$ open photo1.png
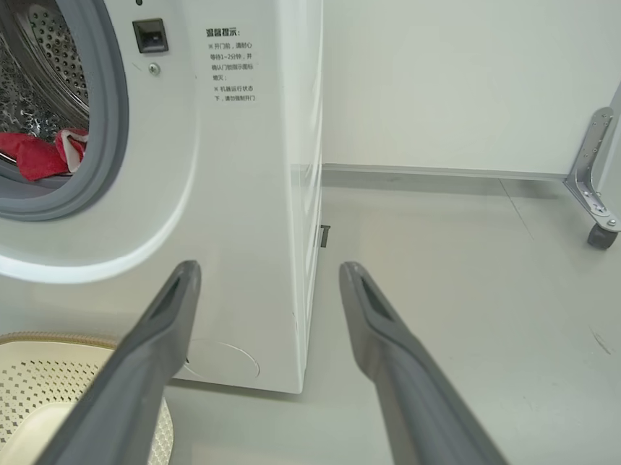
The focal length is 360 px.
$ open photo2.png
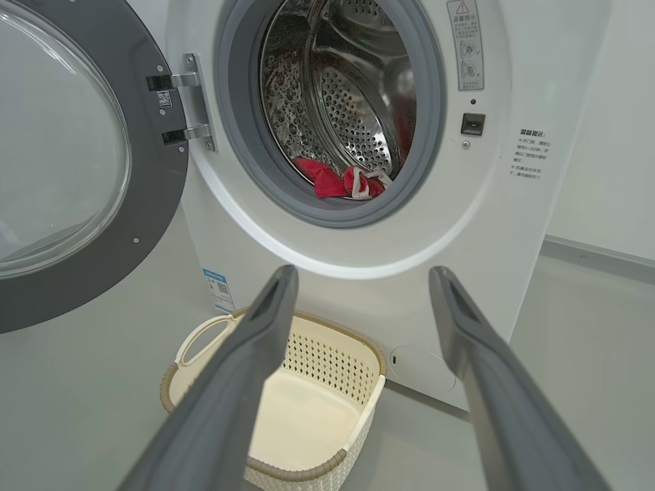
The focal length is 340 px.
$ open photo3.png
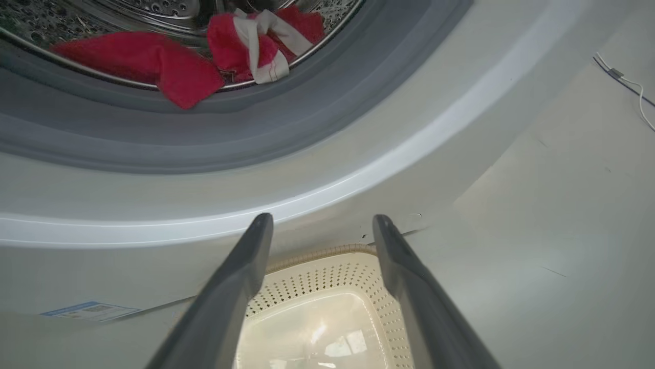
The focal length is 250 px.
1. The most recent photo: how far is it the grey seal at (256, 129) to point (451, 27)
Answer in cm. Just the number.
14.3
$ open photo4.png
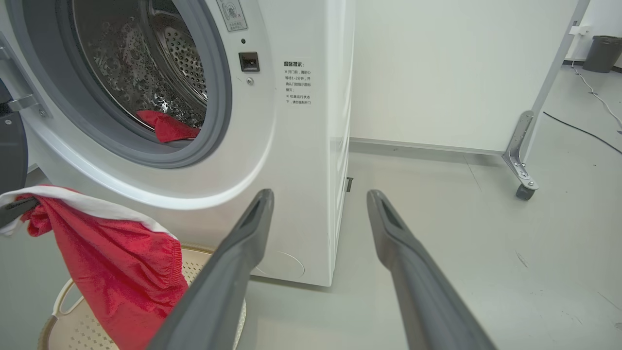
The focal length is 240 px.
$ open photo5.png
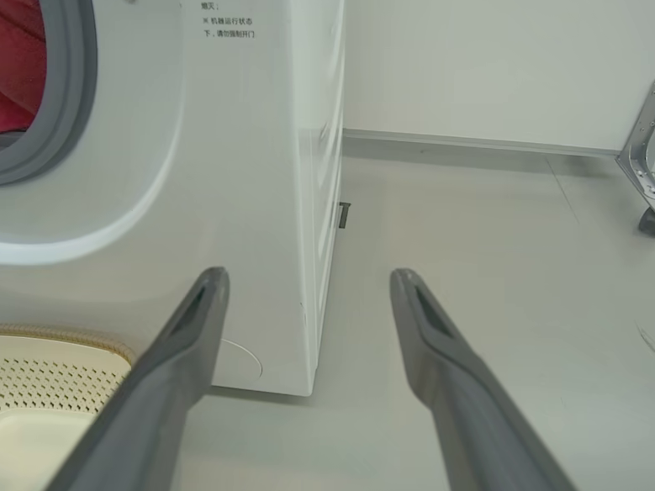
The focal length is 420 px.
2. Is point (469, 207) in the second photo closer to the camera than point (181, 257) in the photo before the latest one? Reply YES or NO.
NO
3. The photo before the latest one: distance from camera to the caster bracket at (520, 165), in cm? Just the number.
77.2
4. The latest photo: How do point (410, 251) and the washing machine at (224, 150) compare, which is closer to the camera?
washing machine at (224, 150)
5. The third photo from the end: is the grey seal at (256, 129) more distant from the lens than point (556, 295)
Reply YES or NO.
NO
